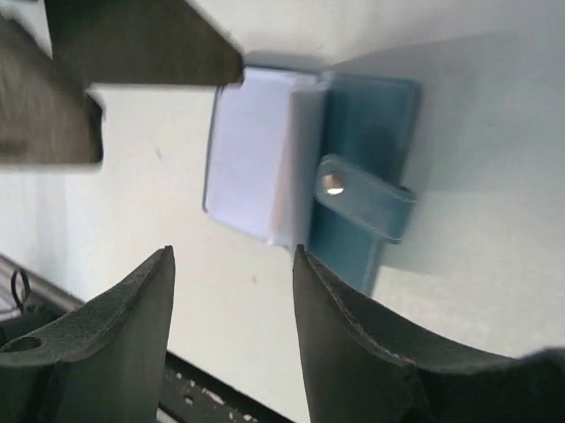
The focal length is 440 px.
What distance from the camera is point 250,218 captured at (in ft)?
0.863

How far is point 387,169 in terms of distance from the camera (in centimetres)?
21.9

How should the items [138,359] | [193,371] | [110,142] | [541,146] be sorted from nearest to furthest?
[138,359], [541,146], [193,371], [110,142]

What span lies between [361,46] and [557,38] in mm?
81

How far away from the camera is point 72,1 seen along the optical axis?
0.500 ft

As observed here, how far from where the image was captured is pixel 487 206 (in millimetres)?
194

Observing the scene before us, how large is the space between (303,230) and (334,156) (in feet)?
0.161

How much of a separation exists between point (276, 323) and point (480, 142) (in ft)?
0.526

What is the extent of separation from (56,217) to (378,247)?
0.417m

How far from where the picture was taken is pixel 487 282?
7.78 inches

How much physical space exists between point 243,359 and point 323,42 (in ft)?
0.699

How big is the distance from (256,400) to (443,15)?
0.256 metres

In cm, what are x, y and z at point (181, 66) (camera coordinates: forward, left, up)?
(15.5, 3.6, 5.2)

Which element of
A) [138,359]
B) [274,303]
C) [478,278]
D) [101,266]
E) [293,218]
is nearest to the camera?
[138,359]

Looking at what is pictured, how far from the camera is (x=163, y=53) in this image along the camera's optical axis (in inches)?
6.07

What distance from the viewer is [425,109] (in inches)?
8.08

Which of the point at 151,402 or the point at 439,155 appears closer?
the point at 151,402

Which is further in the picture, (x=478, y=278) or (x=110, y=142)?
(x=110, y=142)

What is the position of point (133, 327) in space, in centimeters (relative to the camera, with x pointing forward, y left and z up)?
(8.7, 3.0, -2.4)

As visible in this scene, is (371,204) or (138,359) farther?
(371,204)

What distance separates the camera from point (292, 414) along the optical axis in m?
0.284

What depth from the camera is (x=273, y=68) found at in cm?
25.8

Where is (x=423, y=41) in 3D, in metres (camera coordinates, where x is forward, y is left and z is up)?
(0.202, -0.062, 0.076)
